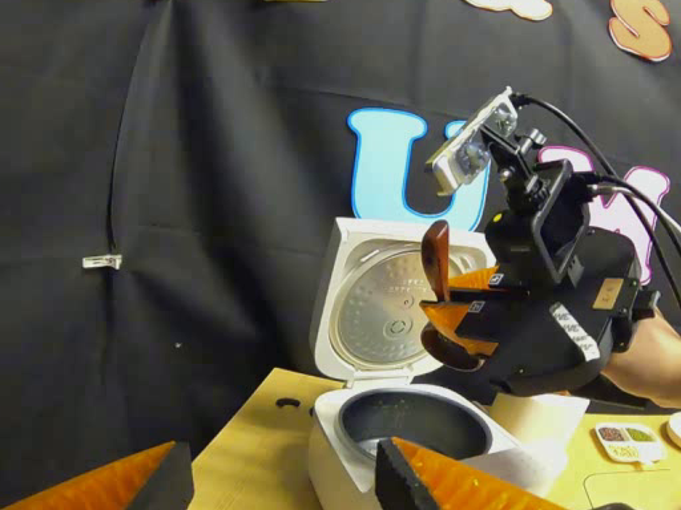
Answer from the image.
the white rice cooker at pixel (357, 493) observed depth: 36 cm
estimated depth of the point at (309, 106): 85 cm
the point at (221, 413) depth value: 100 cm
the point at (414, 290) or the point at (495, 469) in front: The point at (495, 469)
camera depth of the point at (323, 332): 53 cm
